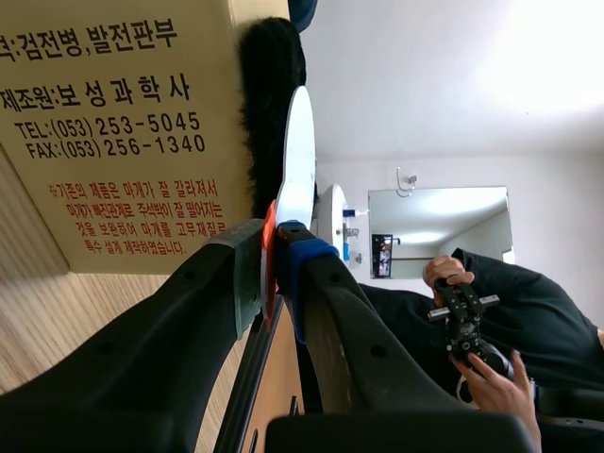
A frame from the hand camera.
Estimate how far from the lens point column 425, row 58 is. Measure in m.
1.481 m.

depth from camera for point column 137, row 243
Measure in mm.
155 mm.

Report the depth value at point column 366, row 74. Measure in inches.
62.8 in.

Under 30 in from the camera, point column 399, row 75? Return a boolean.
False

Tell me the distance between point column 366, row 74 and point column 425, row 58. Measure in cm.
24.7 cm.

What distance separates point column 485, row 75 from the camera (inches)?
61.4 in.

